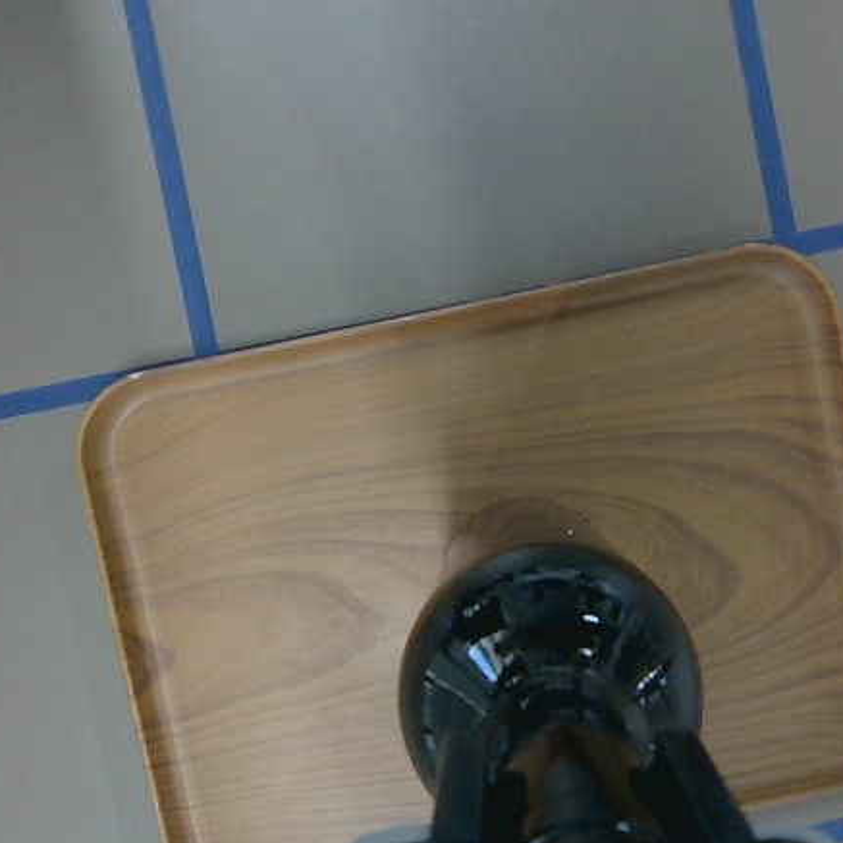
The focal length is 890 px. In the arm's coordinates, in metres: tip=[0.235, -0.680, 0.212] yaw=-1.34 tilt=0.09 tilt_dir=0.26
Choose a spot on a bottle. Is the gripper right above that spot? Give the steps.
Bottle: at (546, 666)
Spot straight below the gripper: (572, 786)
Gap right in the image ≈ -0.004 m
Gap up in the image ≈ 0.015 m
Image right, in the arm's axes = (cos(yaw), sin(yaw)) = (cos(-1.34), sin(-1.34)) = (0.229, -0.973)
Image up, in the arm's axes = (-sin(yaw), cos(yaw)) = (0.973, 0.229)
Move = gap right × image right + gap up × image up = -0.004 × (0.229, -0.973) + 0.015 × (0.973, 0.229) = (0.014, 0.007) m
Target = tip + move = (0.235, -0.680) + (0.014, 0.007) = (0.249, -0.673) m
Distance to move = √(0.014² + 0.007²) = 0.016 m
Lined up (within 0.02 m)? 0.016 < 0.02, so yes
